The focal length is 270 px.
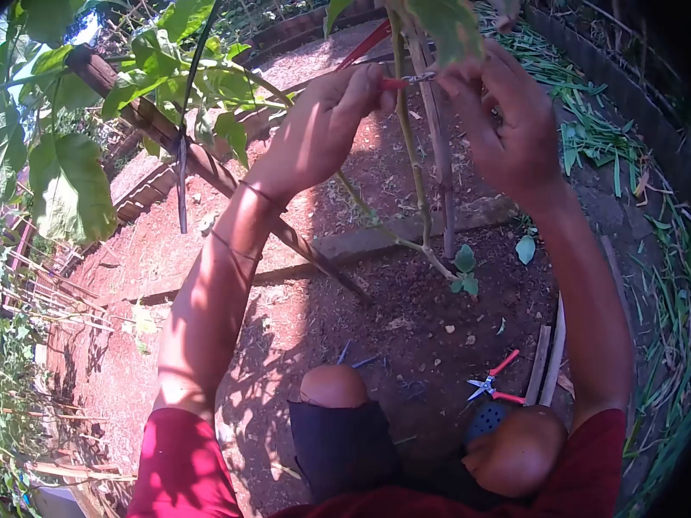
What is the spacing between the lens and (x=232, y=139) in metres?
0.361

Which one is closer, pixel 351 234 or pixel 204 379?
pixel 204 379

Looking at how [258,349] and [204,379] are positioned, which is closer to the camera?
[204,379]

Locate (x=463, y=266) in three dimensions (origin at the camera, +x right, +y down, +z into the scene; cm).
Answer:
(24.1, 1.3, 50.7)

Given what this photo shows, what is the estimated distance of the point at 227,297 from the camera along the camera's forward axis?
0.223m

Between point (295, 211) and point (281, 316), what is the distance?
18.97 inches

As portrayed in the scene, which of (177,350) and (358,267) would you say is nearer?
(177,350)

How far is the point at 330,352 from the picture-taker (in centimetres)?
75.7

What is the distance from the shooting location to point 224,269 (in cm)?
20.7

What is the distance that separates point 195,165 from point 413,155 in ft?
0.880

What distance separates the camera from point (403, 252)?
753mm

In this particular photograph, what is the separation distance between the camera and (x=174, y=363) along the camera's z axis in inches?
8.41

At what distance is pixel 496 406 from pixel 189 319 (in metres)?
0.703

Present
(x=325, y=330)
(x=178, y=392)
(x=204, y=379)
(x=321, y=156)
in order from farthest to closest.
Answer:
(x=325, y=330) > (x=204, y=379) > (x=178, y=392) > (x=321, y=156)

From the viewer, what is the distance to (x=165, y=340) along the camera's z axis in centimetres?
21.3

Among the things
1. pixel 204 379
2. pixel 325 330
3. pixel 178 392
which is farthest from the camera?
pixel 325 330

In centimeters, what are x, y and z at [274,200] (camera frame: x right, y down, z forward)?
(-5.4, -4.6, 19.9)

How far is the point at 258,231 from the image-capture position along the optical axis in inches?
8.36

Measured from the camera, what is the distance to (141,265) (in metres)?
1.499

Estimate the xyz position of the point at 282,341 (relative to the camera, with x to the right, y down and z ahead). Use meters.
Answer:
(-0.204, 0.270, 0.826)

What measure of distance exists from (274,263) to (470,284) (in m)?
0.606

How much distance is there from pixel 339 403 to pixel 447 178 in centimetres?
40.0

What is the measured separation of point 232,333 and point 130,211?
2329 mm
